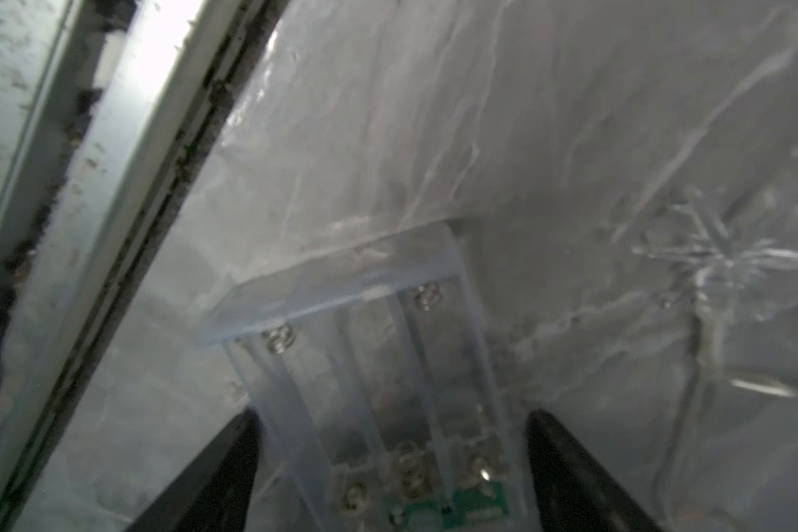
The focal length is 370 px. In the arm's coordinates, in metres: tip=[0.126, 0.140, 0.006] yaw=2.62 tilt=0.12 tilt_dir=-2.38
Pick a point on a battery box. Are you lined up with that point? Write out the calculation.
Battery box: at (352, 335)
Spot straight below the gripper: (385, 434)
Gap right in the image ≈ -0.008 m
Gap up in the image ≈ 0.028 m
Image right, in the arm's axes = (cos(yaw), sin(yaw)) = (cos(2.62), sin(2.62)) = (-0.867, 0.498)
Image up, in the arm's axes = (-sin(yaw), cos(yaw)) = (-0.498, -0.867)
Move = gap right × image right + gap up × image up = -0.008 × (-0.867, 0.498) + 0.028 × (-0.498, -0.867) = (-0.007, -0.028) m
Target = tip + move = (0.126, 0.140) + (-0.007, -0.028) = (0.119, 0.112) m
Length of the move = √((-0.007)² + (-0.028)²) = 0.029 m
Lined up (within 0.02 m)? 0.029 ≥ 0.02, so no
